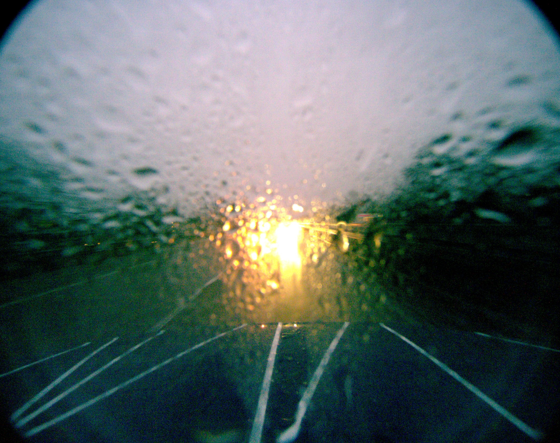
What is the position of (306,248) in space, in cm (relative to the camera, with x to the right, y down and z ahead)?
(156, 149, 1201)

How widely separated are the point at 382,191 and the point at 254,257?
150 feet

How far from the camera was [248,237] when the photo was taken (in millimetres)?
22417

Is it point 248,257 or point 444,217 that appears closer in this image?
point 248,257

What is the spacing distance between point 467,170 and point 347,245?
23519mm

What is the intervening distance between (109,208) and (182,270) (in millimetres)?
20326

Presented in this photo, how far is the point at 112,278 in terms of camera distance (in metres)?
6.46

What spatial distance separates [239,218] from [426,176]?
47464 millimetres

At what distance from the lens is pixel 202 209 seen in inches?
1651

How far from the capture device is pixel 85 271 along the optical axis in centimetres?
808

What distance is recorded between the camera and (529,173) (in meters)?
16.5

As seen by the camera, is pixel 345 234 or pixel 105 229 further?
pixel 105 229

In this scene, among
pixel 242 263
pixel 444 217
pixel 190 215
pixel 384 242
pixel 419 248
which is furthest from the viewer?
pixel 190 215

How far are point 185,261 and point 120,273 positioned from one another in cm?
233

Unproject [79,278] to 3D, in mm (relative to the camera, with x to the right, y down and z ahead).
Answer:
(-6972, 1880, 6786)

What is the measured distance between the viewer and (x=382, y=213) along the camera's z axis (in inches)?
1848

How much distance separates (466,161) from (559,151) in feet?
28.9

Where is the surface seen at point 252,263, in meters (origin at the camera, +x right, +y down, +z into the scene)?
(-1.19, 1.64, 8.13)

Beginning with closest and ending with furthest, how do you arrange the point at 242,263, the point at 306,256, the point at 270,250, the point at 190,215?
1. the point at 242,263
2. the point at 306,256
3. the point at 270,250
4. the point at 190,215

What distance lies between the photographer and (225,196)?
45.7m

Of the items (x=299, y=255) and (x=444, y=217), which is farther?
(x=444, y=217)

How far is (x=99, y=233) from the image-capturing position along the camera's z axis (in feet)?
64.8

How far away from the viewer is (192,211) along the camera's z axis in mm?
42149
